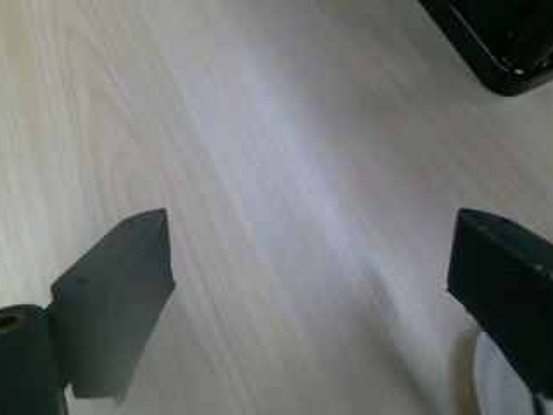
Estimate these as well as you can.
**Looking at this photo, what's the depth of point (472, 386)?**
13.2 cm

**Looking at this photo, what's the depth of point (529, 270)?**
7.0 cm

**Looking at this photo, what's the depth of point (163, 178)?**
16.4 cm

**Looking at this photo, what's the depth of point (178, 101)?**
17.6 cm

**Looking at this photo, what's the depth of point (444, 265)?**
14.5 cm

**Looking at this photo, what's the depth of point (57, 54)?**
18.9 cm

